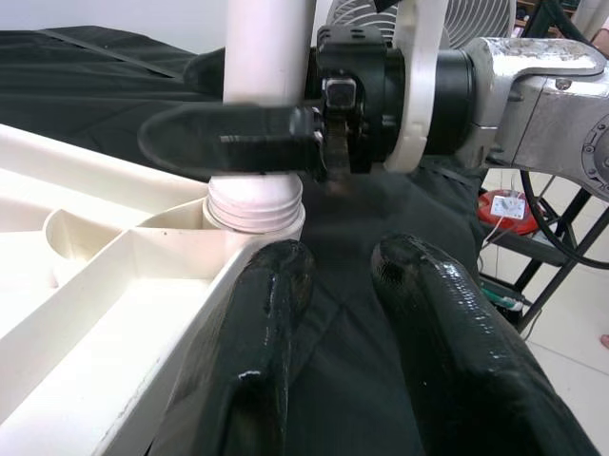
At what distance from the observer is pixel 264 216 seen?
0.175 metres

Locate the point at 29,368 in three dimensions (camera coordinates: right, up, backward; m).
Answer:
(-0.098, -0.050, -0.134)

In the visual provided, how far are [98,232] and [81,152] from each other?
54mm

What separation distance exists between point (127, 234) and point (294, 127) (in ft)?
0.302

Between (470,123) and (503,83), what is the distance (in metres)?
0.019

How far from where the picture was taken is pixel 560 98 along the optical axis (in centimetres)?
14.4

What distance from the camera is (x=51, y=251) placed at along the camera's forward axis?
17.1 cm

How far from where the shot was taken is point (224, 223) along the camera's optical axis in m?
0.179

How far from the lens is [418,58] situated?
0.443 ft

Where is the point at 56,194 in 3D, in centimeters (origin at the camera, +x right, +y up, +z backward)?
(-13.6, 1.9, -20.8)

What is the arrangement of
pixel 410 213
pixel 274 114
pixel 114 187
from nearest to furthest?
pixel 274 114 → pixel 114 187 → pixel 410 213

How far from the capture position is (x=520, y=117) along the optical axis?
0.151 m

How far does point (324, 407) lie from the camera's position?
15.8cm

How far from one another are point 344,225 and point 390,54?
0.474 feet

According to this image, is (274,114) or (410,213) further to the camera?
(410,213)

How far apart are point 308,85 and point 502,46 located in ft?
0.253

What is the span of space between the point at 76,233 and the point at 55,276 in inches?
0.94

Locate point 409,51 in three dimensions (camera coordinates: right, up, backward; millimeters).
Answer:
(38, 64, -136)

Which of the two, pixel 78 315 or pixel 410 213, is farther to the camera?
pixel 410 213

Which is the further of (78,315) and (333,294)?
(333,294)

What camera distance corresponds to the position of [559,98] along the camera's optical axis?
0.473 ft

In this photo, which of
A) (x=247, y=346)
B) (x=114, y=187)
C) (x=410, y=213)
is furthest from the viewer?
(x=410, y=213)

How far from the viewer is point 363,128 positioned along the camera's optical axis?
14.2cm
